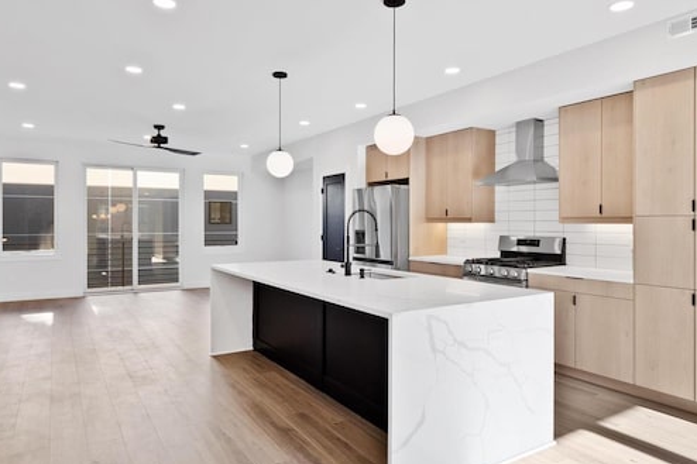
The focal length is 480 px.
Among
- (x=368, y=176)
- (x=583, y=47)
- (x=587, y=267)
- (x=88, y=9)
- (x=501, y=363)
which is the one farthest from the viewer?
(x=368, y=176)

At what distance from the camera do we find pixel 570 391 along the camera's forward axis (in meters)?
3.59

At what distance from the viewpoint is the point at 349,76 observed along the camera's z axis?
438cm

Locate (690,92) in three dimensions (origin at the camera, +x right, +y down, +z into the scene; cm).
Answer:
(223, -91, 314)

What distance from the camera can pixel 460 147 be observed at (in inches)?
208

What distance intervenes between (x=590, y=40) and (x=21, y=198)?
812cm

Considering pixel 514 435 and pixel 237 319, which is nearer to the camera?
pixel 514 435

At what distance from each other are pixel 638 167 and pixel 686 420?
5.57ft

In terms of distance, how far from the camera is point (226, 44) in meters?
3.59

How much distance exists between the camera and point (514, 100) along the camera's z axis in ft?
13.8

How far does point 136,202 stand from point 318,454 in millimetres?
7165

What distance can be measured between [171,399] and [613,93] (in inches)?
158

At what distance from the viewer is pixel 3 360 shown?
4.27 m

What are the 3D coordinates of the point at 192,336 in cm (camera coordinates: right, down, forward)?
(-170, 114, 521)

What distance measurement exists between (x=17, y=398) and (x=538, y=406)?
11.3 ft

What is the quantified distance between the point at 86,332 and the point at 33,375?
1602mm

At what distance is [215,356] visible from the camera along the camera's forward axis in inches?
174

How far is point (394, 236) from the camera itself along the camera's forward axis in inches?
223

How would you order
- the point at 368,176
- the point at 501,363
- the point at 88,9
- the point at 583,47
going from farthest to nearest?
the point at 368,176 → the point at 583,47 → the point at 88,9 → the point at 501,363

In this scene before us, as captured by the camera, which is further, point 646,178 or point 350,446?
point 646,178

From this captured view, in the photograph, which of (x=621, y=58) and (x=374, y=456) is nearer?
(x=374, y=456)

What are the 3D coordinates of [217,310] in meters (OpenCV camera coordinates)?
(-1.23, 0.74, 4.49)

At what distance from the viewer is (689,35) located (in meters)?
3.09
